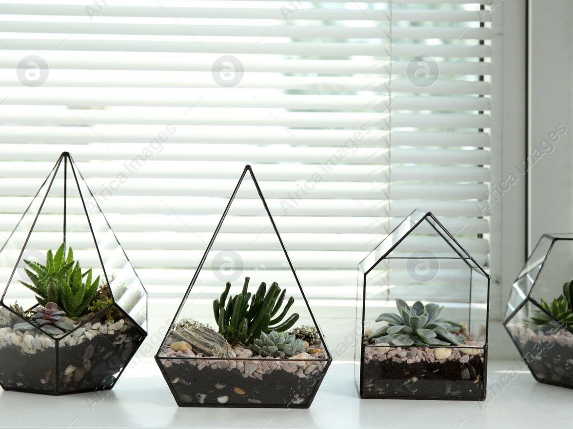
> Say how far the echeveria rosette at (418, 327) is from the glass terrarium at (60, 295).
365 millimeters
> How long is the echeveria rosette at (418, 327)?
92 millimeters
